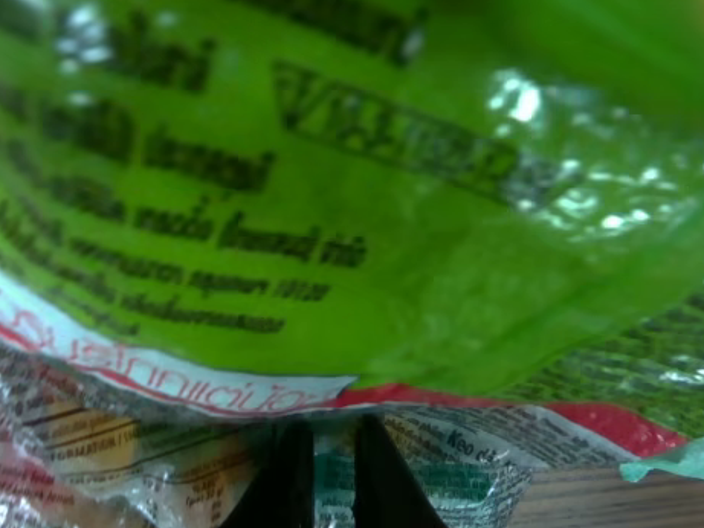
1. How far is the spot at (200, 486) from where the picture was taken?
Around 3.3 inches.
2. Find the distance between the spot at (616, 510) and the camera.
Around 6.3 inches.
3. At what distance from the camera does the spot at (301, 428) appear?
Around 3.3 inches.
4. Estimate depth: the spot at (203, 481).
Around 3.3 inches.
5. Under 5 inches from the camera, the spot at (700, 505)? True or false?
False.
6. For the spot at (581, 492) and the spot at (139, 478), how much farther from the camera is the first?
Around 2.7 inches.
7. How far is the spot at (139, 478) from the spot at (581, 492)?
Around 5.1 inches.
